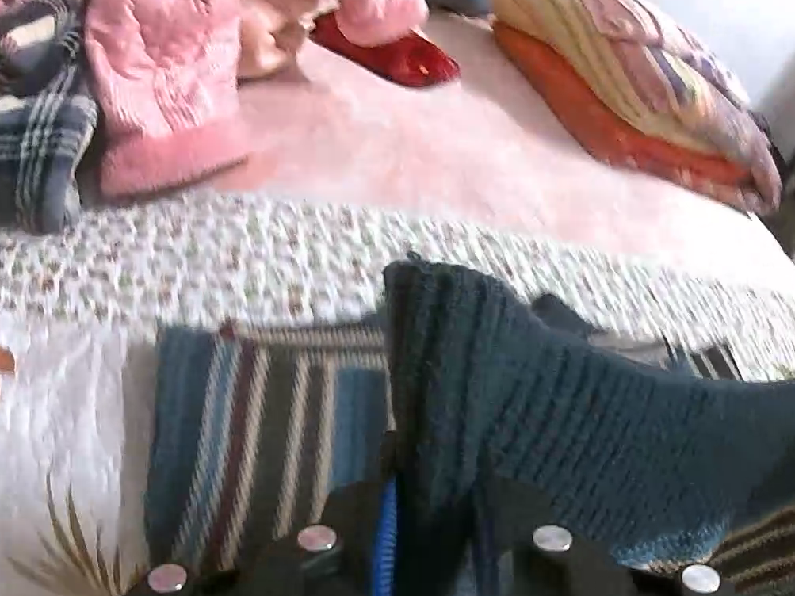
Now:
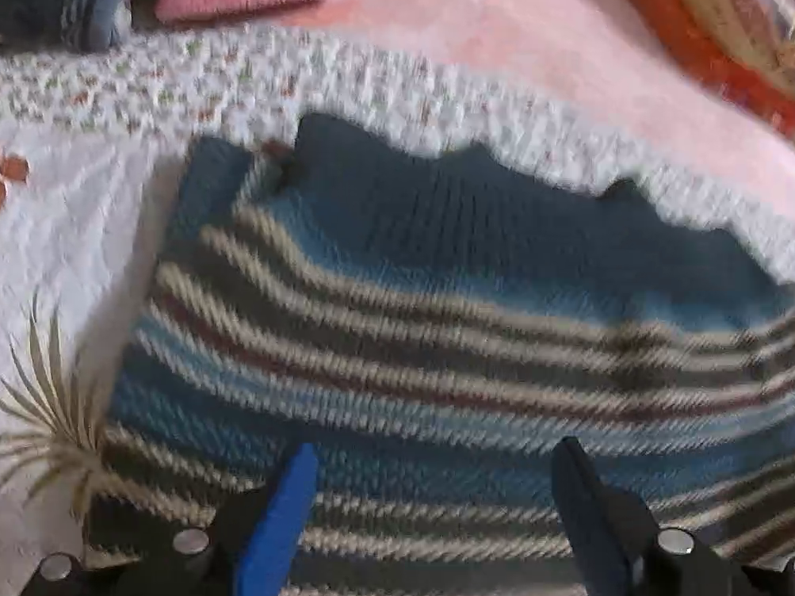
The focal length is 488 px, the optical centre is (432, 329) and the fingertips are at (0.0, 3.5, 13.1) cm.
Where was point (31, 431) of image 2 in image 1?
out of view
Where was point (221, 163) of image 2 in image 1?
[189, 351]
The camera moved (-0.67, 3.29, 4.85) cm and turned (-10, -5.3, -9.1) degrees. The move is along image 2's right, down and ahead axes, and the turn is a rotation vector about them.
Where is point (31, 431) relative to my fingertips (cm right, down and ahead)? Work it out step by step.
In image 1: out of view, so can't triangulate
Depth by eye ~ 16.8 cm
Right of the camera ~ -19.0 cm
Down from the camera ~ 4.8 cm
Offset = (right, down, depth) - fingertips = (-19.0, 4.8, 16.8) - (0.0, 3.5, 13.1) = (-19.0, 1.3, 3.7) cm
Would the fingertips close on that exact spot? no
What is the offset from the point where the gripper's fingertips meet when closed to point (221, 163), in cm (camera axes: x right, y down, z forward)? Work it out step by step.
In image 1: (189, 351)
Lens distortion: too large to triangulate
Depth by eye ~ 23.1 cm
Right of the camera ~ -11.2 cm
Down from the camera ~ -8.8 cm
Offset = (right, down, depth) - fingertips = (-11.2, -8.8, 23.1) - (0.0, 3.5, 13.1) = (-11.2, -12.3, 10.0) cm
Would the fingertips close on that exact spot? no
